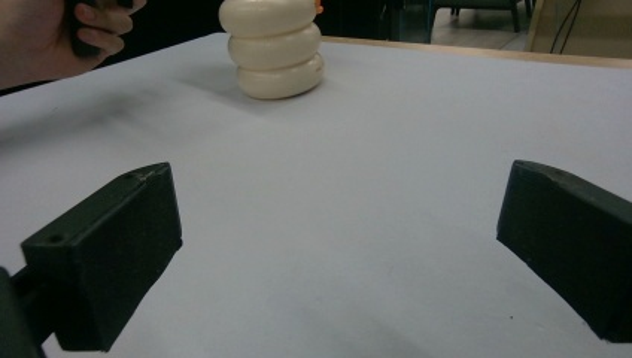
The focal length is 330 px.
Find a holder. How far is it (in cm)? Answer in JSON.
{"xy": [275, 51], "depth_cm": 32.3}
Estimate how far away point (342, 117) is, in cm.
30.4
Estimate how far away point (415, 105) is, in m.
0.303
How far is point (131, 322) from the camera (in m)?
0.154
